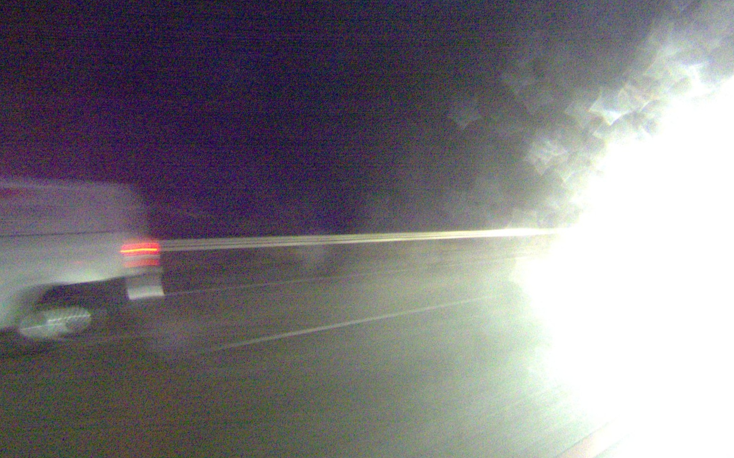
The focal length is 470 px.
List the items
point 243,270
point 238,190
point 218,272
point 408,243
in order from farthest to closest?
point 238,190, point 408,243, point 243,270, point 218,272

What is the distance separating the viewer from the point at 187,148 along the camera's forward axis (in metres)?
25.5

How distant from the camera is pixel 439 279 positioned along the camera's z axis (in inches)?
420

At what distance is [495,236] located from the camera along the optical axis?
26035 millimetres

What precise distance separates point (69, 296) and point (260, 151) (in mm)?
20369

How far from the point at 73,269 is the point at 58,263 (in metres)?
0.16

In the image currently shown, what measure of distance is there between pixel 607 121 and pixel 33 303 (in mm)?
60524

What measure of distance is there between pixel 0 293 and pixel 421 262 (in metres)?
10.5

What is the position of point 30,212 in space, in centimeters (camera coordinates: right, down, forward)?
(-356, -17, 500)

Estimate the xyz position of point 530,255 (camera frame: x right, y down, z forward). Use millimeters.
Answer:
(5803, 902, 16643)

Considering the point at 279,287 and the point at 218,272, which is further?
the point at 218,272

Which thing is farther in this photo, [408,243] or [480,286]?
[408,243]

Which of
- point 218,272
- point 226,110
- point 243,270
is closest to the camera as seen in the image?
point 218,272

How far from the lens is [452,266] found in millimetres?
13079

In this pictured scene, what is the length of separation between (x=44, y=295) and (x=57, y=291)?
119mm

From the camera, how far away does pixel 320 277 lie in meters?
10.9

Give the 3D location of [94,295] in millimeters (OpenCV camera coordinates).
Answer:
(-3100, 730, 5395)

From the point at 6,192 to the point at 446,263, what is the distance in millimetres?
10751

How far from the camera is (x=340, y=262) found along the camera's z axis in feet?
46.2

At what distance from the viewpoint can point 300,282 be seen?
10.2 meters

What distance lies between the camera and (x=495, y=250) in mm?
18542

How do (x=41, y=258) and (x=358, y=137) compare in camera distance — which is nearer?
(x=41, y=258)

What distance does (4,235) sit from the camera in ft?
15.9
